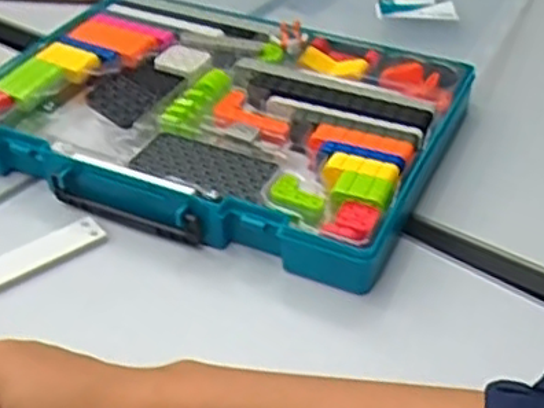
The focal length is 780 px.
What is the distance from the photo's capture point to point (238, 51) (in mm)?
674

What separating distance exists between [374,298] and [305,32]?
28.9 centimetres

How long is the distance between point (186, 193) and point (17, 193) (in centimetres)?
14.3

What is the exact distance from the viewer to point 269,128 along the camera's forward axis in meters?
0.59

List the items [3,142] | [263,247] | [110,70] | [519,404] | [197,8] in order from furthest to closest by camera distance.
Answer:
[197,8] > [110,70] > [3,142] > [263,247] > [519,404]

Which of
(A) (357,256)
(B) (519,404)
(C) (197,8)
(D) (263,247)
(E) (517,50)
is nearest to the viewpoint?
(B) (519,404)

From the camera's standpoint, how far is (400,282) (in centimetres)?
51.5

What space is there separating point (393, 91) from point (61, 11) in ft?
1.30

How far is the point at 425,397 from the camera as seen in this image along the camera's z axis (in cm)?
38.6

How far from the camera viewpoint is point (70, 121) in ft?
2.06

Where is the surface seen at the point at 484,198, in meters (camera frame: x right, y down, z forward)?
(0.270, -0.007, 0.992)

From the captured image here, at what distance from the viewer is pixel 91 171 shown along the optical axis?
21.75 inches

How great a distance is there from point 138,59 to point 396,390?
15.77 inches

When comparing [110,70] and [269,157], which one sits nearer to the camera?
[269,157]

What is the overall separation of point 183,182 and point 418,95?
205 mm

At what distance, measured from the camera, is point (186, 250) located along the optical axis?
534 mm

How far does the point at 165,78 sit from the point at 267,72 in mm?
86

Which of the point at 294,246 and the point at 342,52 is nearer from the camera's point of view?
the point at 294,246

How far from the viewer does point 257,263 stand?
0.53 m

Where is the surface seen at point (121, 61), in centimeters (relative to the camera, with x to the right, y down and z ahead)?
(-12.9, -12.3, 67.2)

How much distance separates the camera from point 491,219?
1.00 meters

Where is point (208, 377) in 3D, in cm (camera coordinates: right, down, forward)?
(-3.2, 8.7, 39.4)

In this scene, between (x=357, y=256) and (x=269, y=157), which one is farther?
(x=269, y=157)
